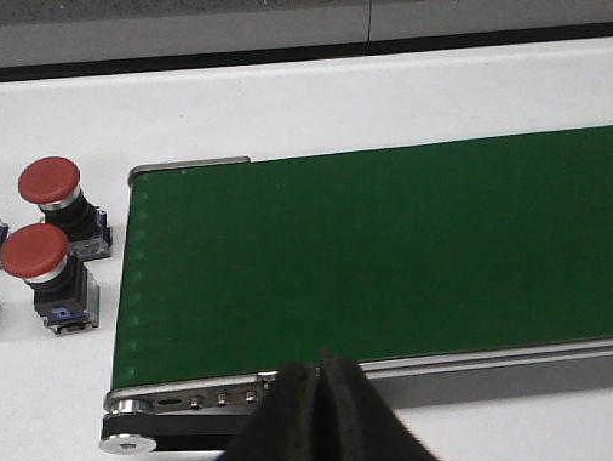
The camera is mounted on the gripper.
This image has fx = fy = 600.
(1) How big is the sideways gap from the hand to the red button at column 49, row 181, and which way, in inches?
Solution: left: 6.4 in
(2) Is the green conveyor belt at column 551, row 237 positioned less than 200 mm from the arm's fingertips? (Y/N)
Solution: N
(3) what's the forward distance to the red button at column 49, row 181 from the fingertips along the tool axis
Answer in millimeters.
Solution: about 277 mm
